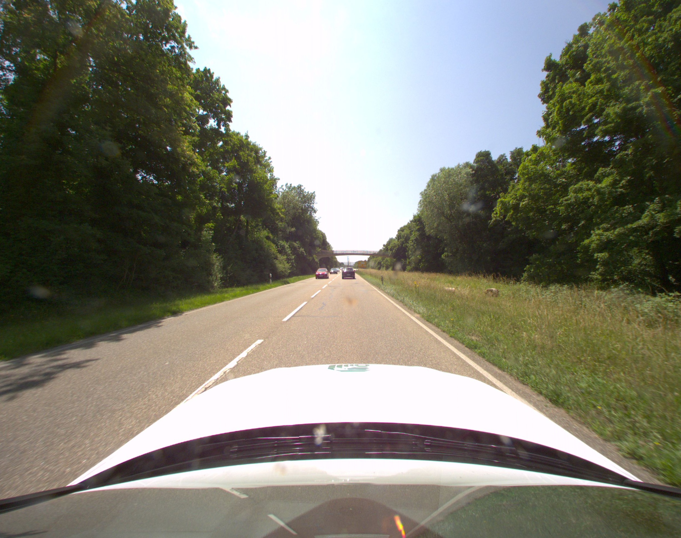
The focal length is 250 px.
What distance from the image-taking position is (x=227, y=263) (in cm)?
2281

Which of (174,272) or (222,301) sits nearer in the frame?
(222,301)

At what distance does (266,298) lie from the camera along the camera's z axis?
13184 mm

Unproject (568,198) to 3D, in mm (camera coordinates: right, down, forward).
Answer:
(11445, -3488, 13036)

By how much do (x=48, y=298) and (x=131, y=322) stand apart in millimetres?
5213

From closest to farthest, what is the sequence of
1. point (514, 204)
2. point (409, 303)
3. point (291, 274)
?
point (409, 303), point (514, 204), point (291, 274)

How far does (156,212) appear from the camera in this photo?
1418cm

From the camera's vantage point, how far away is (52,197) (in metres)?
9.13

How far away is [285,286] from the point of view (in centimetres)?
2183

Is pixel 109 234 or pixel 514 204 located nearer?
pixel 109 234

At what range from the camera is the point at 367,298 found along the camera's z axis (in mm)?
12305

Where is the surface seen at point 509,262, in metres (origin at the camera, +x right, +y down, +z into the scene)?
(18.64, -0.61, 28.86)

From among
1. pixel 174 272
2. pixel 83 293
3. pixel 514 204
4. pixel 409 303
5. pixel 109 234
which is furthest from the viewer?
pixel 514 204

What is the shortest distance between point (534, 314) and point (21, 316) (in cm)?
1424

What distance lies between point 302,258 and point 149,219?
137 ft

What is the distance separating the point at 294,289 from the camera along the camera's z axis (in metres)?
18.3

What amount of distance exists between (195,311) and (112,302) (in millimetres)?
4977

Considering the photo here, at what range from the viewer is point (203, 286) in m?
17.6

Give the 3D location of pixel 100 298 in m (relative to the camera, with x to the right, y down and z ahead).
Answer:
(-10.48, 1.31, 10.91)

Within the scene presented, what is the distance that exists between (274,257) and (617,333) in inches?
1263

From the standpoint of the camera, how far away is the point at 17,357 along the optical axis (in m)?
4.40

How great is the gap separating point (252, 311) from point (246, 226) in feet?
79.7

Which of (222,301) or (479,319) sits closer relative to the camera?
(479,319)
